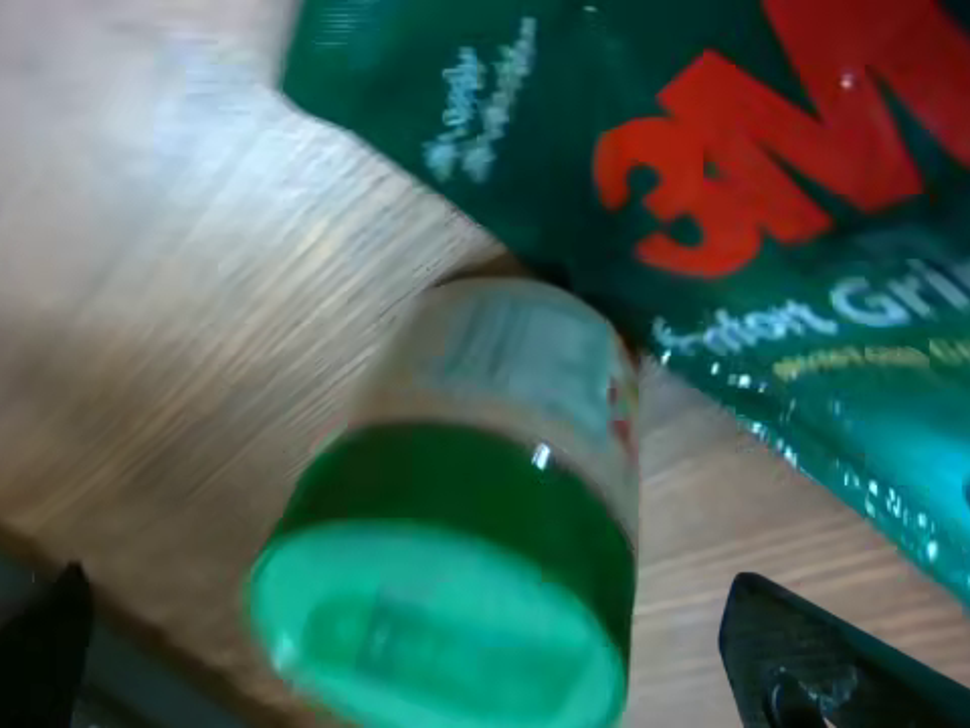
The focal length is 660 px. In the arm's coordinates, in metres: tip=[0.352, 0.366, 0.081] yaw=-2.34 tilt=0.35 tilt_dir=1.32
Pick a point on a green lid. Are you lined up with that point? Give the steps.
Green lid: at (453, 547)
Where the gripper would land: (419, 563)
Gap right in the picture: about 0.006 m
Gap up in the picture: about 0.006 m
Picture right, in the arm's axes = (cos(yaw), sin(yaw)) = (cos(-2.34), sin(-2.34)) = (-0.696, -0.718)
Picture up, in the arm's axes = (-sin(yaw), cos(yaw)) = (0.718, -0.696)
Move = gap right * picture right + gap up * picture up = 0.006 * (-0.696, -0.718) + 0.006 * (0.718, -0.696) = (0.000, -0.008) m
New position = tip + move = (0.352, 0.366) + (0.000, -0.008) = (0.352, 0.358) m
Length of the move = sqrt(0.000^2 + (-0.008)^2) = 0.008 m
Lined up (within 0.02 m)? 0.008 < 0.02, so yes
